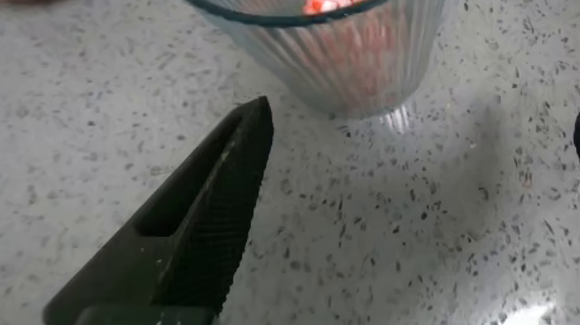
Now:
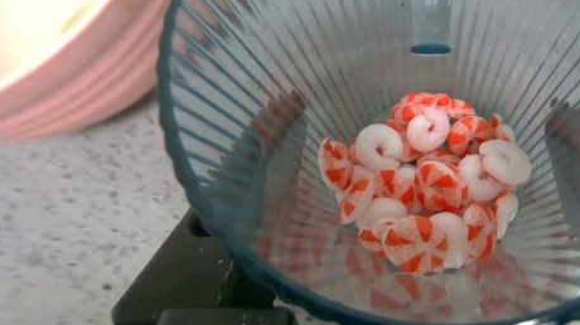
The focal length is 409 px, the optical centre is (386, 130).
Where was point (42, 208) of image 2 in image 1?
[19, 73]
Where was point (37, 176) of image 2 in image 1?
[9, 49]
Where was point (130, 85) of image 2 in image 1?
out of view
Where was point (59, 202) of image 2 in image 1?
[35, 66]
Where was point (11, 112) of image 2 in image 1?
out of view
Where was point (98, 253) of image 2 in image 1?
[78, 100]
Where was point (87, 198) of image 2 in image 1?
[59, 60]
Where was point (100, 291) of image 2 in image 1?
[85, 128]
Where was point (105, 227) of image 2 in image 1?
[80, 80]
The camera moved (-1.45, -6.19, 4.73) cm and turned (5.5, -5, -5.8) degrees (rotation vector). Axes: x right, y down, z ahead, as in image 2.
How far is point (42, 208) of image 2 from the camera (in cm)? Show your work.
Match in image 1: (19, 73)
Lens distortion: small
Without the rotation = (19, 73) rotated by (-5.5, 5, 5.8) degrees = (88, 83)
Parallax in y = 83 - 208 = -125 px
Pixels from centre = 83 - 130 = -47 px
Depth = (focal length * move down - pixels from centre * move ahead) / parallax = (409 * (-6.19) - (-47) * 4.73) / (-125) = (-2531.71 - (-222.31)) / (-125) = -2309.4 / (-125) = 18.5 cm
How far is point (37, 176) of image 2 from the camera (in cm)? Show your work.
Match in image 1: (9, 49)
Lens distortion: too large to triangulate
Depth by eye ≈ 18.6 cm
